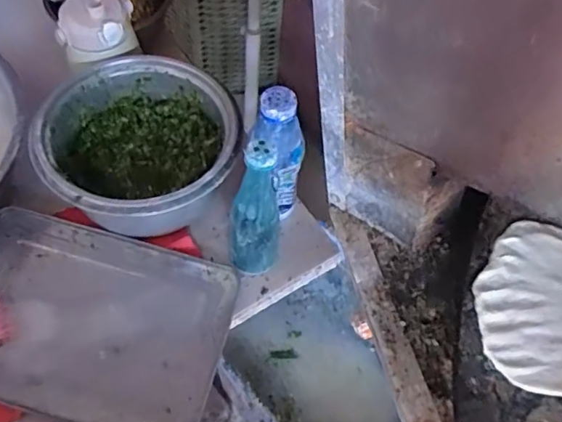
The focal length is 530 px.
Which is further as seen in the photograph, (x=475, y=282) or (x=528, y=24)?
(x=475, y=282)

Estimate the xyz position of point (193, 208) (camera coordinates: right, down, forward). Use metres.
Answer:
(-0.118, -0.003, 0.711)

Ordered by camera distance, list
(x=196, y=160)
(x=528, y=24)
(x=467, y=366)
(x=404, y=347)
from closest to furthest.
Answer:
(x=528, y=24) < (x=467, y=366) < (x=404, y=347) < (x=196, y=160)

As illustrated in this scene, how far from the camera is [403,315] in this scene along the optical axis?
23.16 inches

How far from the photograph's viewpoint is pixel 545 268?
52.6 centimetres

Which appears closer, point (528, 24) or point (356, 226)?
point (528, 24)

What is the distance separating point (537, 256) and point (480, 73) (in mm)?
242

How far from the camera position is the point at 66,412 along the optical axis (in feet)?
1.952

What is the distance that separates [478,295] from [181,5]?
4.047 feet

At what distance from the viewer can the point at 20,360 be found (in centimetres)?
61.5

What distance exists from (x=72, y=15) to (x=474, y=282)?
0.602 metres

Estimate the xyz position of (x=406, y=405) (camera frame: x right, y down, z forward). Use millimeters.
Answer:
(127, 198, 545)

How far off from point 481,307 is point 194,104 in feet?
1.512

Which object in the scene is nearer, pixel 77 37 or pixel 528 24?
pixel 528 24

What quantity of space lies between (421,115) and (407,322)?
0.813 ft

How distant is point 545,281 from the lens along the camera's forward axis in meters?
0.520

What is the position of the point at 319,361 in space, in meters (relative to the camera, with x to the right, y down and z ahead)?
(0.065, 0.261, 0.925)

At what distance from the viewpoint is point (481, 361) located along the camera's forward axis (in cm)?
49.7

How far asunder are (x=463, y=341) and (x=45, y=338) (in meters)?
0.474

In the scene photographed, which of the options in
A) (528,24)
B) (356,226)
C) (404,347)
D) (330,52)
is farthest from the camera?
(356,226)

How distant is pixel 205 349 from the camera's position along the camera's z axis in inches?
25.05

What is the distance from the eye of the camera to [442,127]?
1.425 feet

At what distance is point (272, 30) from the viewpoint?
1.635 meters
